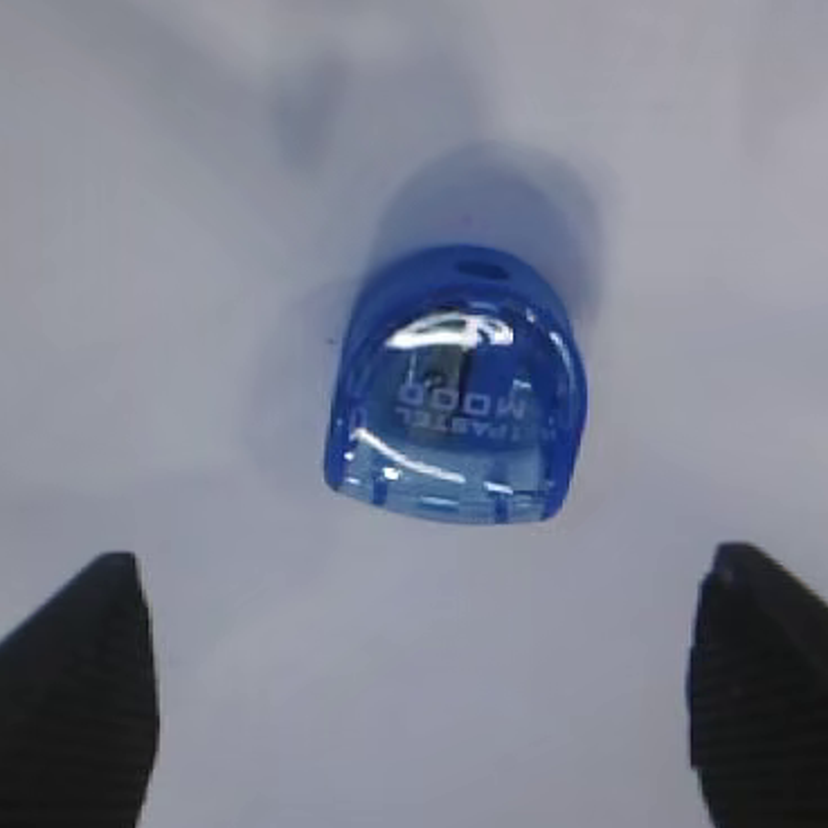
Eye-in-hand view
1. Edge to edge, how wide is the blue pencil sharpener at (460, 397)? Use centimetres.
3.5 centimetres
